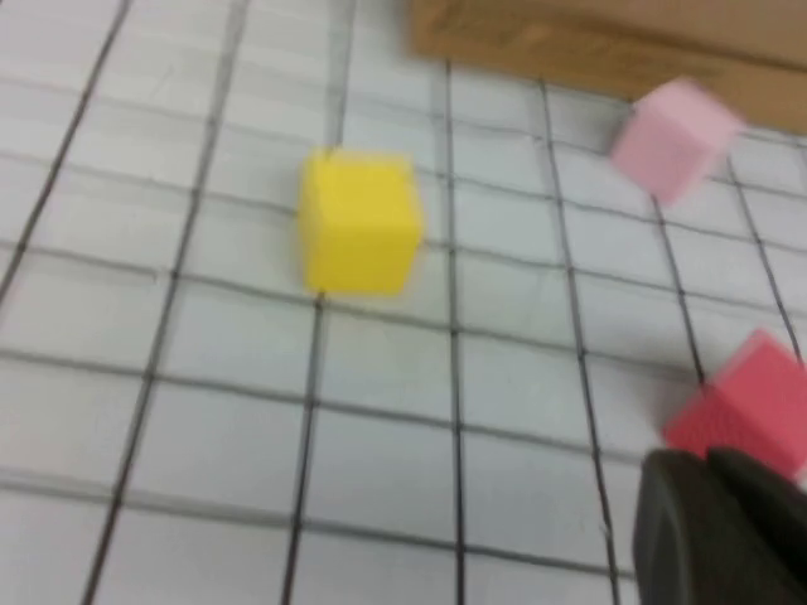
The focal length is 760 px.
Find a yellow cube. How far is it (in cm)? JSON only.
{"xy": [359, 219], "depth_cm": 23.7}
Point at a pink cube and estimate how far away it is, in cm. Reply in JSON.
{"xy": [679, 132], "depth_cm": 32.7}
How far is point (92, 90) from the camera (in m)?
0.30
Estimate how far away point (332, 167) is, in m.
0.25
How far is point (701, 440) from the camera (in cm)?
25.2
